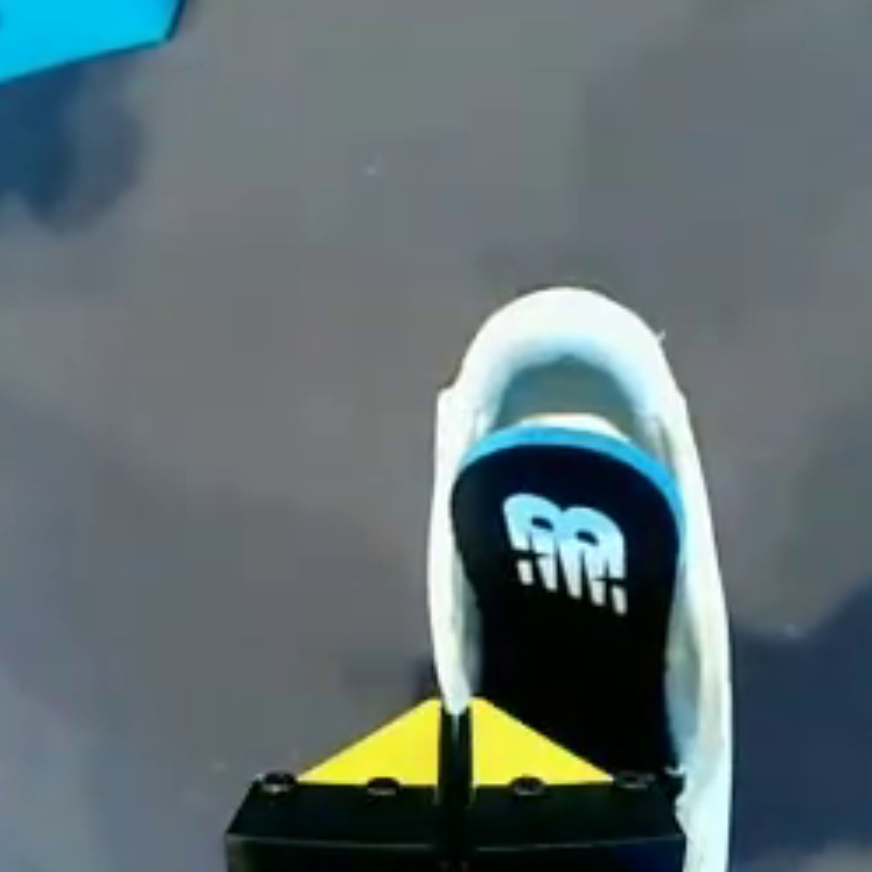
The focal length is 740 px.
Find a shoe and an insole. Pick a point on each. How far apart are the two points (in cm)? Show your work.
Shoe: at (576, 604), depth: about 16.0 cm
Insole: at (562, 516), depth: about 15.2 cm
Gap in the image plane: about 2.1 cm
Depth gap = 16.0 - 15.2 = 0.8 cm
Straight-line distance = sqrt(gap in the image plane^2 + depth gap^2) = sqrt(2.1^2 + 0.8^2) = 2.2 cm
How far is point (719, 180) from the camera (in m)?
0.28
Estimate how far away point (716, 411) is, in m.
0.27
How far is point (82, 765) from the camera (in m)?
0.28
